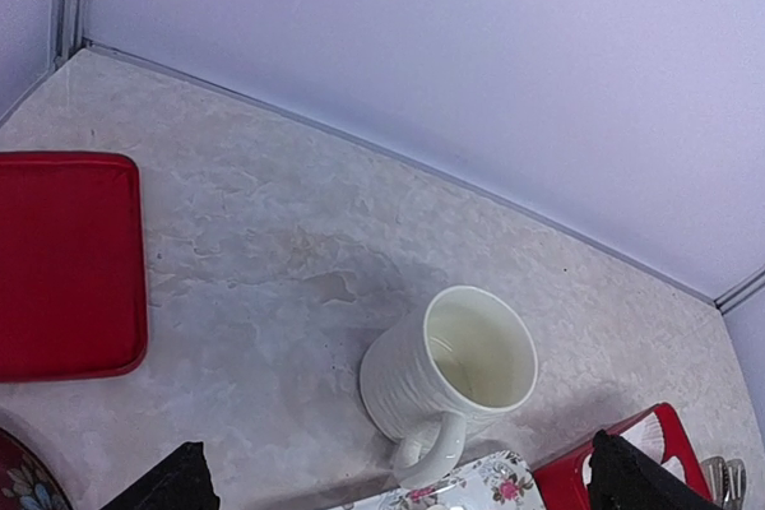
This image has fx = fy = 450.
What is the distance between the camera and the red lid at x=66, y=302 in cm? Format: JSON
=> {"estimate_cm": 23.8}
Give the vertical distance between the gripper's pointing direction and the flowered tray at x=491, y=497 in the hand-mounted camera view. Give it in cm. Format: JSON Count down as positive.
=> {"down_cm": 21.3}
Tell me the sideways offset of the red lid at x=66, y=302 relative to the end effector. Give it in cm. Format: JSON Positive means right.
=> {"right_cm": -21.5}
